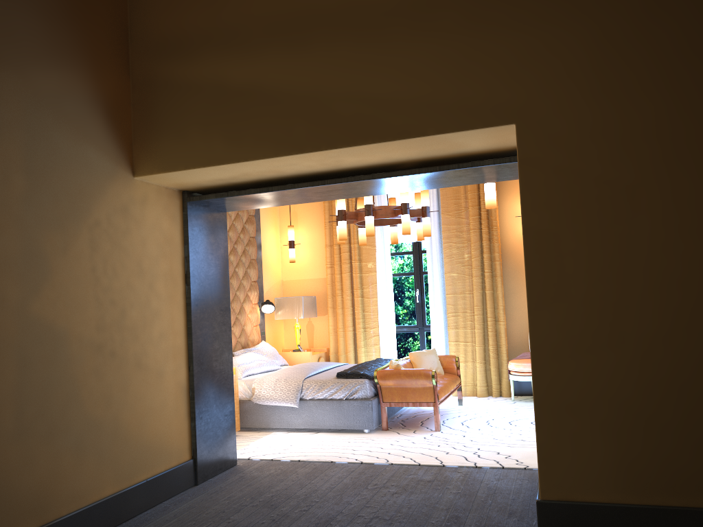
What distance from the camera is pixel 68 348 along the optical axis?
3.45 meters

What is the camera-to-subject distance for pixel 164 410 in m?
4.23

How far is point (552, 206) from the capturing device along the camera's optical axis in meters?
3.22

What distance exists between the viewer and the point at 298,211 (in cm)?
894

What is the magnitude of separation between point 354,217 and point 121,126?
2869mm

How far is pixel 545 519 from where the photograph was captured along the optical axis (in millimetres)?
3166

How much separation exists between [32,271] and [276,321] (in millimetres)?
5568

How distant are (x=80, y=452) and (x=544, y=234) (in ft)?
9.40

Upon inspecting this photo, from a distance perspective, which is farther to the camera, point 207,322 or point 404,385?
point 404,385

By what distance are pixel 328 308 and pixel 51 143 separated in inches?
213

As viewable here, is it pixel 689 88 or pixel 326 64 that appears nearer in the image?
pixel 689 88

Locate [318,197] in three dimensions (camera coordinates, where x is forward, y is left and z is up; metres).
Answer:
(4.70, 0.26, 0.61)

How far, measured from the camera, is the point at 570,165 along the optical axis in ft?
10.5

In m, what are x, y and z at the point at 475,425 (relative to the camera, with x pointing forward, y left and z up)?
(6.09, -1.24, -1.49)

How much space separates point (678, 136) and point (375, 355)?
18.9 ft

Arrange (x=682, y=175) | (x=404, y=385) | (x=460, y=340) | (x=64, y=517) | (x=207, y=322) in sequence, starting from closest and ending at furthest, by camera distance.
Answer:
(x=682, y=175)
(x=64, y=517)
(x=207, y=322)
(x=404, y=385)
(x=460, y=340)

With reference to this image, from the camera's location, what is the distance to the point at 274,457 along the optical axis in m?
5.19

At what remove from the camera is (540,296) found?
3227 mm

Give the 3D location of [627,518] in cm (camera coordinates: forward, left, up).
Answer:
(304, -138, -121)

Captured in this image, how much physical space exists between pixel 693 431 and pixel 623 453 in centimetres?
34

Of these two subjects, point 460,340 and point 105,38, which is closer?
point 105,38

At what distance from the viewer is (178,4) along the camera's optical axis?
4014 mm

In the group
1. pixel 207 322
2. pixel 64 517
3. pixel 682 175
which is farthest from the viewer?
pixel 207 322
